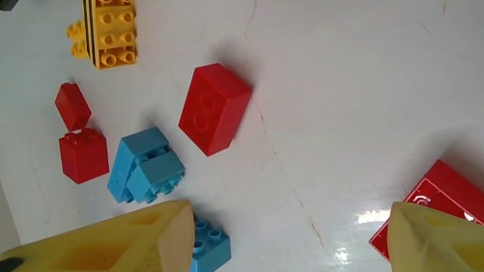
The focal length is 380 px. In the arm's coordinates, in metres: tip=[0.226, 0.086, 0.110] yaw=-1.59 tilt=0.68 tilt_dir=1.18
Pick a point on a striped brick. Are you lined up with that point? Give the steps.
Striped brick: pixel (110, 26)
Where the gripper would land if it went straight down: (424, 118)
Offset right in the picture: about -0.230 m
Offset up in the picture: about 0.029 m
Picture right, in the arm's axes = (cos(yaw), sin(yaw)) = (cos(-1.59), sin(-1.59)) = (-0.019, -1.000)
Picture up, in the arm's axes = (-sin(yaw), cos(yaw)) = (1.000, -0.019)
Move = offset right * picture right + offset up * picture up = -0.230 * (-0.019, -1.000) + 0.029 * (1.000, -0.019) = (0.033, 0.229) m
Target = tip + move = (0.226, 0.086) + (0.033, 0.229) = (0.259, 0.315) m
Distance to move = sqrt(0.033^2 + 0.229^2) = 0.231 m
Lined up (within 0.02 m)? 0.231 >= 0.02, so no
